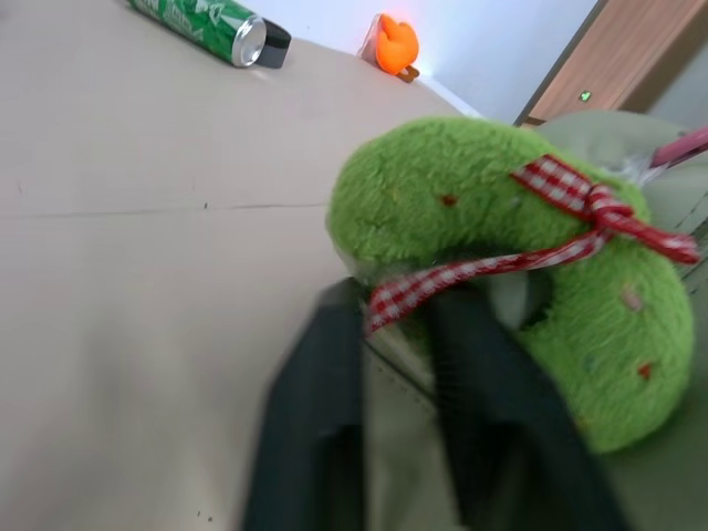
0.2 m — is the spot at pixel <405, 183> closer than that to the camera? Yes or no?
Yes
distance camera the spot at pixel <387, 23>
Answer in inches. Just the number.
28.1
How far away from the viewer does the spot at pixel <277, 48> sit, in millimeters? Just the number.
476
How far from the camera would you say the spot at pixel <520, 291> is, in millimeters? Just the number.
87
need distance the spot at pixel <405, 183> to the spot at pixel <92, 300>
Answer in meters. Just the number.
0.142
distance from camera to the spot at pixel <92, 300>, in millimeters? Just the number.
171
